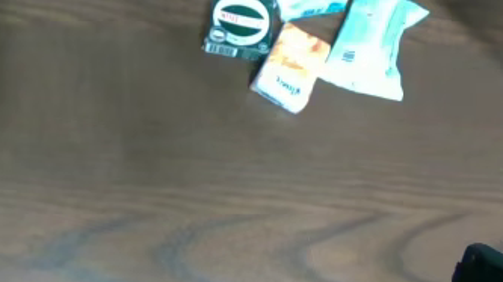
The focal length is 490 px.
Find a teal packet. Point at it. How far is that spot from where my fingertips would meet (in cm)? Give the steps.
Where the fingertips would meet: pixel (209, 273), depth ~ 9.5 cm
Teal packet: pixel (245, 11), depth ~ 48.3 cm
Forward = object depth - fingertip depth = 48.3 - 9.5 = 38.8 cm
Right of the fingertips ~ 3.2 cm
Down from the fingertips ~ -12.2 cm
Distance = sqrt(forward**2 + right**2 + down**2) = sqrt(38.8**2 + 3.2**2 + (-12.2)**2) = 40.8 cm
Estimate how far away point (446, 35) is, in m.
0.536
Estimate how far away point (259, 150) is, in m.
0.462
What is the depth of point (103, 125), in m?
0.450
